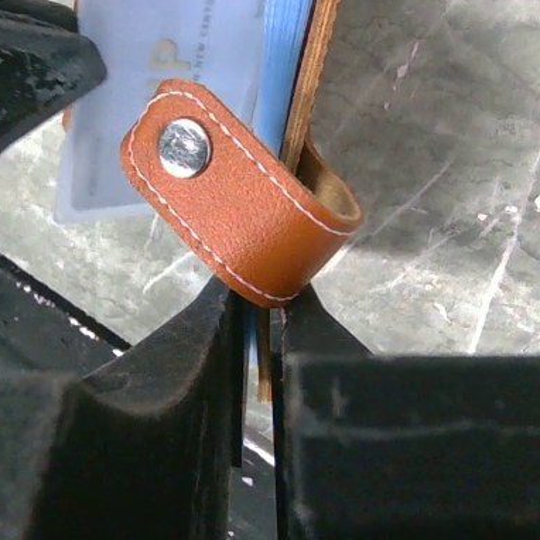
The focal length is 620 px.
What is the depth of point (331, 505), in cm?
3.0
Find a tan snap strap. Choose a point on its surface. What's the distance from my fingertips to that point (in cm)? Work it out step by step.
Where the fingertips would meet: pixel (267, 275), depth ≈ 14.9 cm
Tan snap strap: pixel (265, 221), depth ≈ 9.7 cm
Ahead = object depth - fingertip depth = 9.7 - 14.9 = -5.2 cm
Right of the fingertips ≈ 0.2 cm
Down from the fingertips ≈ -1.5 cm
Distance = √(ahead² + right² + down²) = √((-5.2)² + 0.2² + (-1.5)²) = 5.4 cm
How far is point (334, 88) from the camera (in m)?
0.178
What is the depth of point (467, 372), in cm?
3.5
